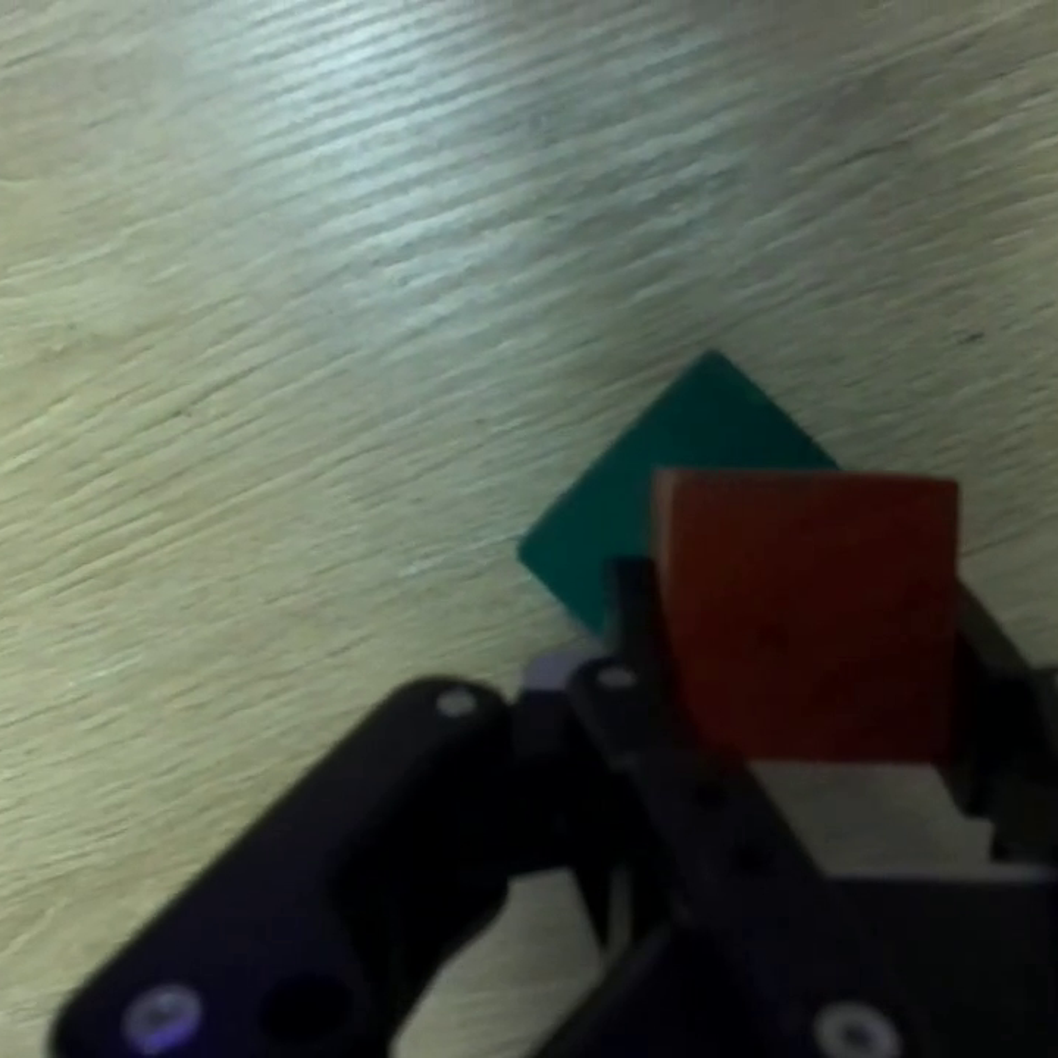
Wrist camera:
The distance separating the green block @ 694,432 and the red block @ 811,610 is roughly 51 millimeters.
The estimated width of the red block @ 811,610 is 39 millimeters.
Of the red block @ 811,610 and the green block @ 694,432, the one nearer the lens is the red block.
